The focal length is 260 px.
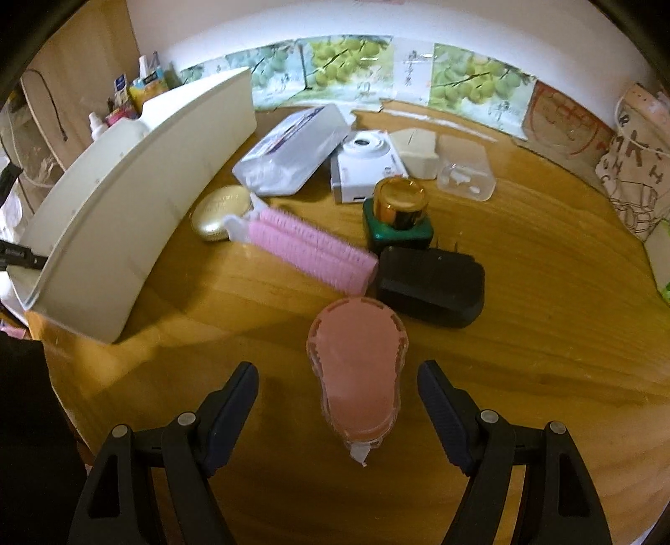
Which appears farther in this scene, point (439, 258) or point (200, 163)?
point (200, 163)

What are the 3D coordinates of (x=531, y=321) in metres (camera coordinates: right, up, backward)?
(0.127, -0.017, -0.136)

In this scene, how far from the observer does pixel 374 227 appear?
0.142 meters

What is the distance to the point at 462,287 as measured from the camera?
0.124m

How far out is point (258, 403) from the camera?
124 mm

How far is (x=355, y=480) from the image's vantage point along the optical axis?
0.103m

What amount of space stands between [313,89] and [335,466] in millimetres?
502

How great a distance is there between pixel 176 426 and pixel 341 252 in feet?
0.375

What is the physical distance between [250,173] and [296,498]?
0.694 ft

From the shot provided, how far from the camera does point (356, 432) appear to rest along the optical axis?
99 mm

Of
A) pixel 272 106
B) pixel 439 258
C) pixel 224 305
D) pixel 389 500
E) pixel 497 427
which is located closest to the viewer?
pixel 497 427

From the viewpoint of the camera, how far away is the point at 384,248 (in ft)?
0.471

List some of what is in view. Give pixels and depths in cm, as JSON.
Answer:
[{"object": "pink dispenser", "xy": [356, 377], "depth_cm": 11.1}]

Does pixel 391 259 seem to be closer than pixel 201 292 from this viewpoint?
Yes

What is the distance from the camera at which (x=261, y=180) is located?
0.173 m

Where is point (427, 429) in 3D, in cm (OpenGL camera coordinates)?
(4.5, -6.7, -11.3)

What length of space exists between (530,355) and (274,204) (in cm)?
21.1

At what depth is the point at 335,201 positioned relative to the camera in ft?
0.604
